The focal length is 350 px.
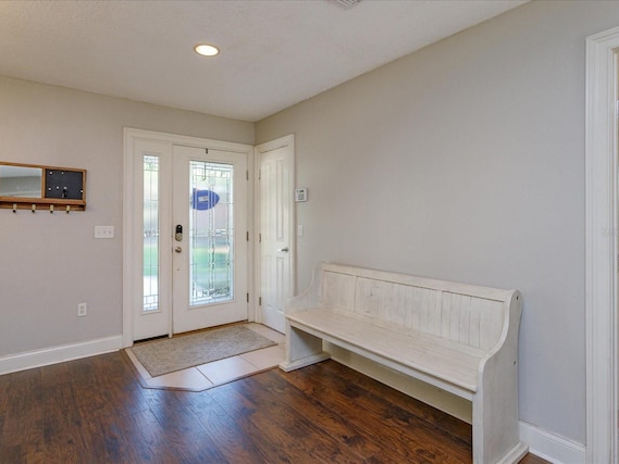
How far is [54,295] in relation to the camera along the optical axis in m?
2.97

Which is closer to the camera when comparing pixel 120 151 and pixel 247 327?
pixel 120 151

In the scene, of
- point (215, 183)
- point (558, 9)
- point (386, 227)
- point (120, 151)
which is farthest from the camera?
point (215, 183)

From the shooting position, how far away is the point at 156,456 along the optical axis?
5.98 ft

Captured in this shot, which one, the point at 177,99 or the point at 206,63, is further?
the point at 177,99

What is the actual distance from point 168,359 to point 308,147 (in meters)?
2.34

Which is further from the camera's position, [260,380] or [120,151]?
[120,151]

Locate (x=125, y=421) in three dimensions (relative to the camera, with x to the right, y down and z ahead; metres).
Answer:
(-1.15, 1.18, 2.13)

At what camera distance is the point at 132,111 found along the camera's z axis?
334cm

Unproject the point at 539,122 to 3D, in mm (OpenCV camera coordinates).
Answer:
(1215, -584, 1917)

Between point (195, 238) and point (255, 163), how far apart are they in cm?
114

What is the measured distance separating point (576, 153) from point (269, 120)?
2.93 m

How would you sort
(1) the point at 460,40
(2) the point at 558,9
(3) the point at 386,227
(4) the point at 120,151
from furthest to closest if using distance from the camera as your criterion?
(4) the point at 120,151, (3) the point at 386,227, (1) the point at 460,40, (2) the point at 558,9

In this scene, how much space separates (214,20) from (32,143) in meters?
2.00

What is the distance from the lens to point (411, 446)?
1955 mm

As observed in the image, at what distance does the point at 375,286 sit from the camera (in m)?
2.66

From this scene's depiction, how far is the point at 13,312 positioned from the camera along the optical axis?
2791mm

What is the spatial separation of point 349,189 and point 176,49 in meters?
1.66

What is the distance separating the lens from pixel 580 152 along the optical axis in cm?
177

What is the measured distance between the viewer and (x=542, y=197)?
1.91 meters

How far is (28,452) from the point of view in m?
1.82

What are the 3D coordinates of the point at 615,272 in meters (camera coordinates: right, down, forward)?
(1.42, 0.19, 1.70)

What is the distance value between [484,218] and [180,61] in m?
2.37
